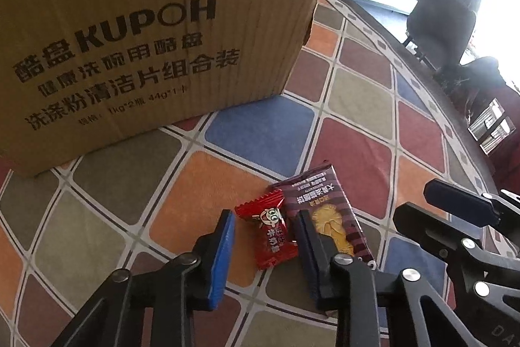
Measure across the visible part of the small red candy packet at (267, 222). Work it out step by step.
Actual size ≈ 3.8 cm
Endpoints: (257, 198), (283, 261)
Size in pixels = √((283 − 257)² + (261 − 198)²) = 68 px
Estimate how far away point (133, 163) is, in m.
0.14
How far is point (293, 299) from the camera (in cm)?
11.7
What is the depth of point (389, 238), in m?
0.14
